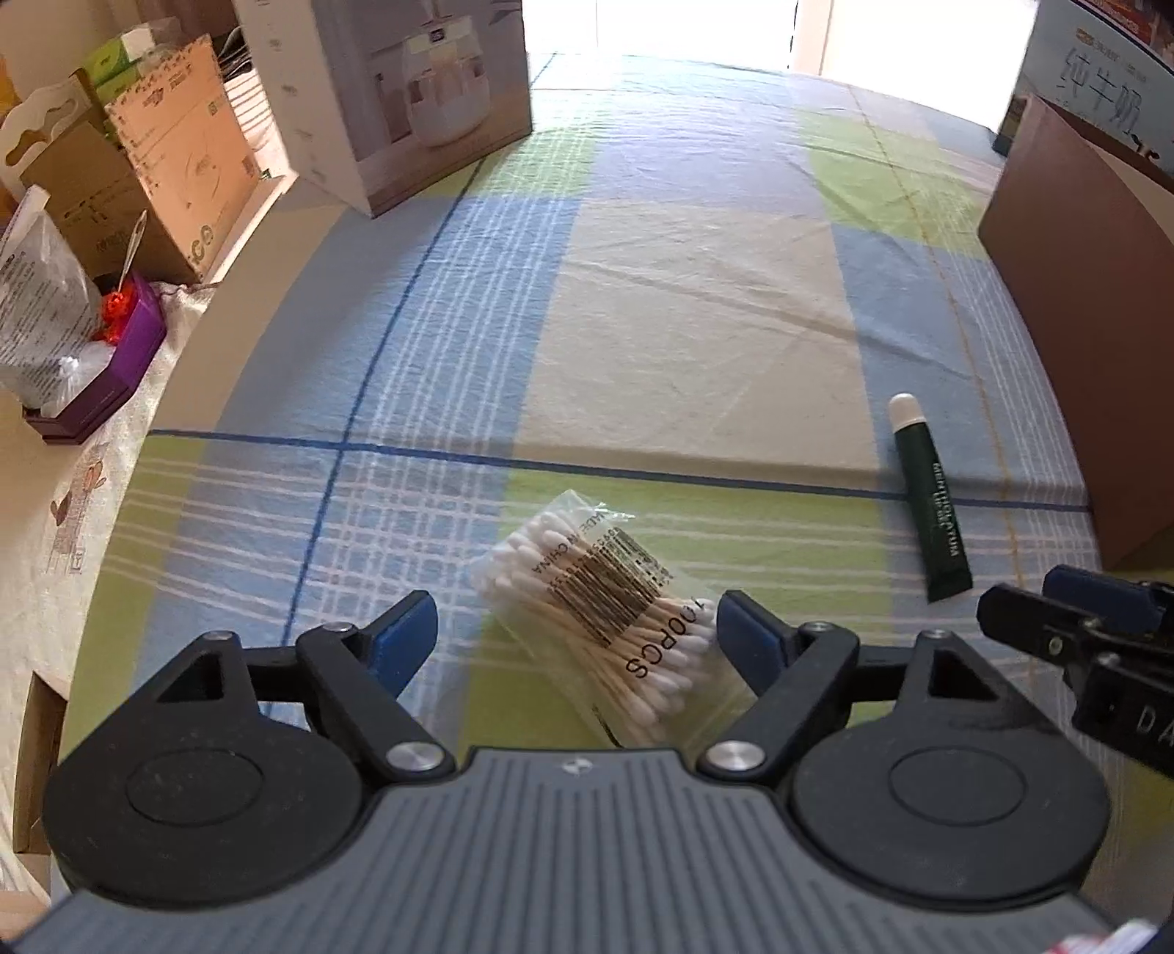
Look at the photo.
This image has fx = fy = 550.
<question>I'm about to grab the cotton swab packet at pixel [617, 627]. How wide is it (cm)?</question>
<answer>approximately 4.5 cm</answer>
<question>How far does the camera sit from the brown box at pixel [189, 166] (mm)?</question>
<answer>approximately 697 mm</answer>
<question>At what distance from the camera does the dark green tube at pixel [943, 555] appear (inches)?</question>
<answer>approximately 6.7 in</answer>
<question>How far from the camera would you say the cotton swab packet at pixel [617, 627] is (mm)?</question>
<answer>approximately 139 mm</answer>
